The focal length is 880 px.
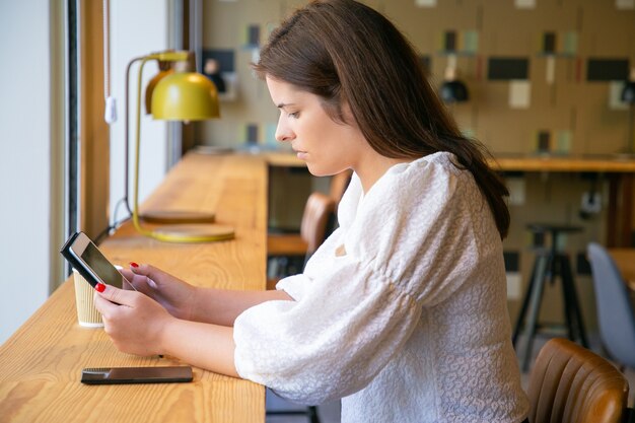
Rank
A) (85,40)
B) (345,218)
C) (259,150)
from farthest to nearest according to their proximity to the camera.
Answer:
(259,150)
(85,40)
(345,218)

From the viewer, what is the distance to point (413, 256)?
3.64ft

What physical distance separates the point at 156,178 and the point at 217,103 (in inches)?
80.5

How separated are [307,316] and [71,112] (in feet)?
3.84

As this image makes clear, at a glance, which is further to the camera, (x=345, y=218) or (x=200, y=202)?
(x=200, y=202)

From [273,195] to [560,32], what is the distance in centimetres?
200

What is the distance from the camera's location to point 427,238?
44.3 inches

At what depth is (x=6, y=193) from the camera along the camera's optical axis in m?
1.78

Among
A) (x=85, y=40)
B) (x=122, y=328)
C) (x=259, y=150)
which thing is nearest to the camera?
(x=122, y=328)

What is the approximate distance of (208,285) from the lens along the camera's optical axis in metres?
1.67

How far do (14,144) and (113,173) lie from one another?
1.34m

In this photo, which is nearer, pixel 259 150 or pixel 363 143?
pixel 363 143

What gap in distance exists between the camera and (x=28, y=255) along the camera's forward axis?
1.89 m

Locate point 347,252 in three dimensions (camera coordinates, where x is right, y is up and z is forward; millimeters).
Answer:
(39, -52, 1136)

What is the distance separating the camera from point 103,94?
2.26 m

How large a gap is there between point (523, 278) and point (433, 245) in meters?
4.52

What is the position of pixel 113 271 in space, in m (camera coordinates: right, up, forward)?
(-0.32, -0.09, 1.36)

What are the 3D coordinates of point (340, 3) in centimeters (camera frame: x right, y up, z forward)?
(3, 30, 127)

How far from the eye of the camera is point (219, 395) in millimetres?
1093

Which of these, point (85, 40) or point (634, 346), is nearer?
point (85, 40)

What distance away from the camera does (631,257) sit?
3721 millimetres

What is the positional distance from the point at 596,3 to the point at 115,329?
4.77 m

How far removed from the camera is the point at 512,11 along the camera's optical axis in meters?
5.32
